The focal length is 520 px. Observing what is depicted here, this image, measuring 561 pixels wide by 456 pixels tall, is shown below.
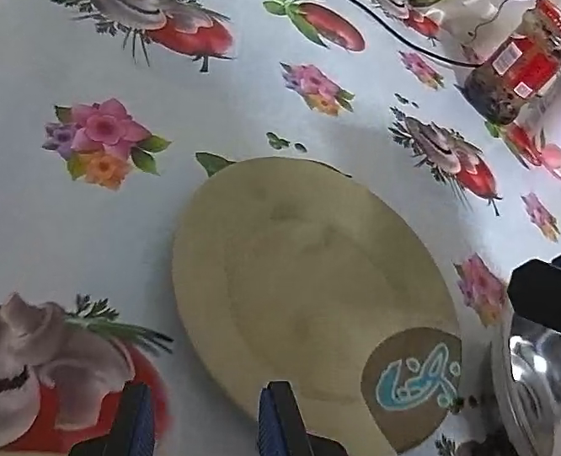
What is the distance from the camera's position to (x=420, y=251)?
10.62 inches

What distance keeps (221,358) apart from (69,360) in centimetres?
5.4

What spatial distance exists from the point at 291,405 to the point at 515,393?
0.158m

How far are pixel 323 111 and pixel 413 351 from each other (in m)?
0.170

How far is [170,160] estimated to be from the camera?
243 millimetres

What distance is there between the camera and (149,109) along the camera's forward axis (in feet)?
0.839

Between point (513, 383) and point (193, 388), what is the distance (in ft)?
0.483

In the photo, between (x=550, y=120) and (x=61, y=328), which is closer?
(x=61, y=328)

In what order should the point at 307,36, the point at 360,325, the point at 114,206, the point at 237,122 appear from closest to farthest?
the point at 114,206, the point at 360,325, the point at 237,122, the point at 307,36

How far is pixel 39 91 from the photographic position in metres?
0.228

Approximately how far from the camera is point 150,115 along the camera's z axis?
0.831 feet

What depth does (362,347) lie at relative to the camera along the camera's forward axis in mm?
225

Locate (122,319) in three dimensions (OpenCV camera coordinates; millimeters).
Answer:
(-59, 34, 186)

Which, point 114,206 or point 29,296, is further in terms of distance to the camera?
point 114,206

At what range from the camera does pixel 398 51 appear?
1.549 ft

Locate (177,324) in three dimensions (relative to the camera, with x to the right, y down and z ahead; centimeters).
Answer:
(-4.0, 3.8, 19.6)

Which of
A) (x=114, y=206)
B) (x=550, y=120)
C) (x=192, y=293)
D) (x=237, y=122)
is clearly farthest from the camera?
(x=550, y=120)

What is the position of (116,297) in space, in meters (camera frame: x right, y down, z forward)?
(-0.062, 0.026, 0.189)

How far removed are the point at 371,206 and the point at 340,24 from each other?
0.243m

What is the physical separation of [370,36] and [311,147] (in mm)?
217

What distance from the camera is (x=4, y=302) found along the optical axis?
0.165 m

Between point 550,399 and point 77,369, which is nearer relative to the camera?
point 77,369

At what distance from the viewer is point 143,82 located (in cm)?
26.6
